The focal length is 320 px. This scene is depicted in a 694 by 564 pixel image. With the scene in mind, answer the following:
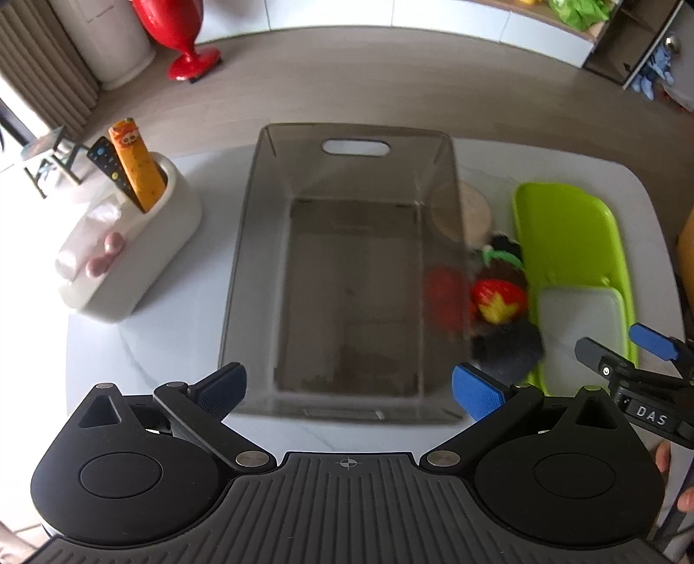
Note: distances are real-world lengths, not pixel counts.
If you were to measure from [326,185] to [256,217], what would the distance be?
14.1cm

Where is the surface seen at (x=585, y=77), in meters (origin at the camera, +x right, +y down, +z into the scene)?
(1.397, -1.241, 1.193)

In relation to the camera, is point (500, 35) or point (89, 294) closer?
point (89, 294)

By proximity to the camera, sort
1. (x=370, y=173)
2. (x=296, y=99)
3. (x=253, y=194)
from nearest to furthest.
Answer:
(x=253, y=194)
(x=370, y=173)
(x=296, y=99)

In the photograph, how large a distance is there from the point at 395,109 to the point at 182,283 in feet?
3.278

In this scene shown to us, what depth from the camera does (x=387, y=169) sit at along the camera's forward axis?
0.386 metres

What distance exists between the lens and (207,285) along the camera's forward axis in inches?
16.65

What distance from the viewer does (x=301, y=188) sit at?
0.438 m

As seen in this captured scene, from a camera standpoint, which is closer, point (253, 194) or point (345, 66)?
point (253, 194)

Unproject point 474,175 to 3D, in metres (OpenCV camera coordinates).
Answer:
(0.206, -0.184, 0.474)

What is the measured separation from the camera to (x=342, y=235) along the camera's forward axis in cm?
43.9

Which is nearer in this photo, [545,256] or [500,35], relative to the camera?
[545,256]

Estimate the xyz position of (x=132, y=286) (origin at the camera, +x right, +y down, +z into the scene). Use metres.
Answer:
(-0.290, -0.006, 0.380)

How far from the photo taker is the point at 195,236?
0.443 meters

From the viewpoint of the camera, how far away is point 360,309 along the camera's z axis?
0.413m

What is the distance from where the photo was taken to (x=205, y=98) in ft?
3.596

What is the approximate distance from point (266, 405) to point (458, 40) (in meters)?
1.737

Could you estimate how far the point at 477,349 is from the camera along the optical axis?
36.8cm

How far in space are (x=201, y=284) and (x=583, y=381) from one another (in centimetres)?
57.2

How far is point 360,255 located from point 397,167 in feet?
0.409

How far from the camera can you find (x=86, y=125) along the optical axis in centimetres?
111.4

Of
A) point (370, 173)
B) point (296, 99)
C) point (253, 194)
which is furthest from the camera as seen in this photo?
point (296, 99)

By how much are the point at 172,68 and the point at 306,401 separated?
1556 mm
